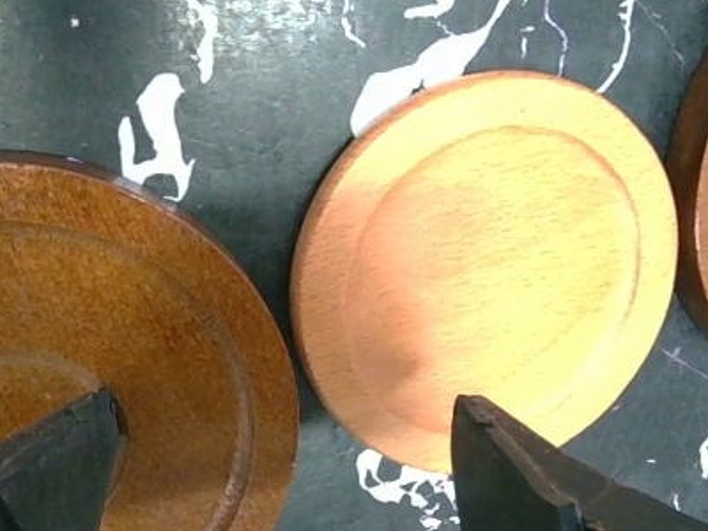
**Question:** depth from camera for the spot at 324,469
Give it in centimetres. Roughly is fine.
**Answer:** About 17 centimetres.

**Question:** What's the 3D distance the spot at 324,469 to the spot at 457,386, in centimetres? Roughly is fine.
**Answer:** About 4 centimetres.

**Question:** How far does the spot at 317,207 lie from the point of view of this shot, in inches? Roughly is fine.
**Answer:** About 6 inches.

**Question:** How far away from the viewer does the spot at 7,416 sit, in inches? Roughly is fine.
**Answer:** About 5 inches.

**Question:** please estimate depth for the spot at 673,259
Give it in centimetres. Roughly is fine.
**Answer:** About 18 centimetres.

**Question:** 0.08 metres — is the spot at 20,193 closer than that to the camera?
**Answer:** Nope.

